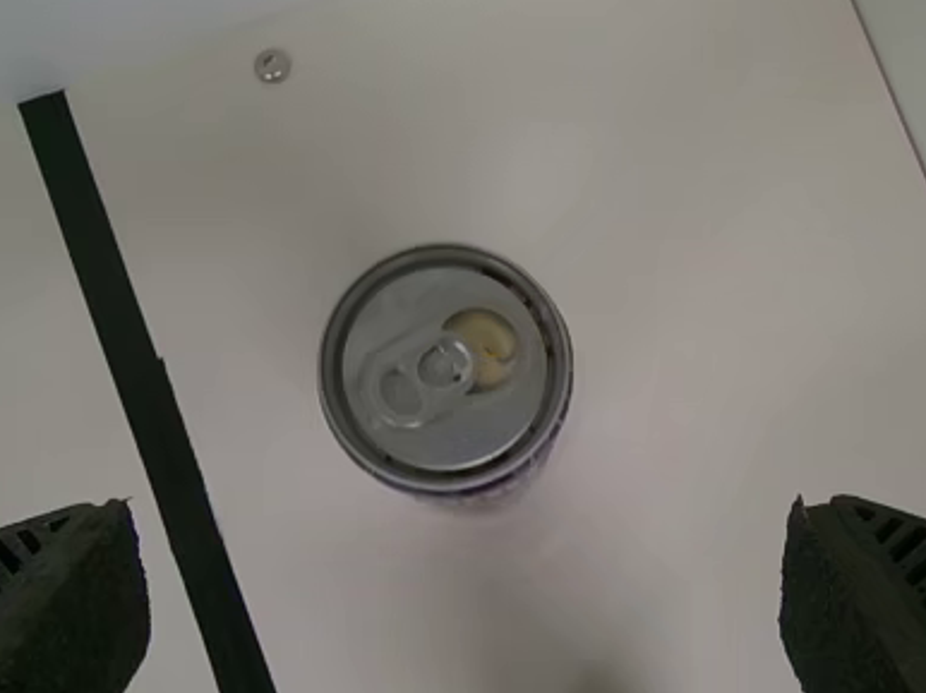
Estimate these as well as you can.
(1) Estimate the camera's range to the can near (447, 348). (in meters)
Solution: Approx. 0.203 m.
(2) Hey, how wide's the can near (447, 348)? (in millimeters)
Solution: Approx. 54 mm.
